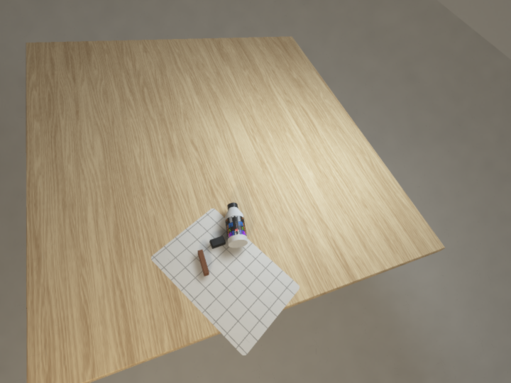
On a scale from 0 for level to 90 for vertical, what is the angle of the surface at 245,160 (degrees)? 0
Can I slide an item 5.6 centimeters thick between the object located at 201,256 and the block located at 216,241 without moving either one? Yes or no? no
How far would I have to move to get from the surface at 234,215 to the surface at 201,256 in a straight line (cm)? 13.6
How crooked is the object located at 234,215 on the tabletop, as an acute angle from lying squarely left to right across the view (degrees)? 80
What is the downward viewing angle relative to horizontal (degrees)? 54
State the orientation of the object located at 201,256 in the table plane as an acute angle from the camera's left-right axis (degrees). 69
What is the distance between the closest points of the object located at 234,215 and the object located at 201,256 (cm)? 6.7
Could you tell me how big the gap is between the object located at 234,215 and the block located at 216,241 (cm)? 0.6
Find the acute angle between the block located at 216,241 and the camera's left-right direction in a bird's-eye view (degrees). 25
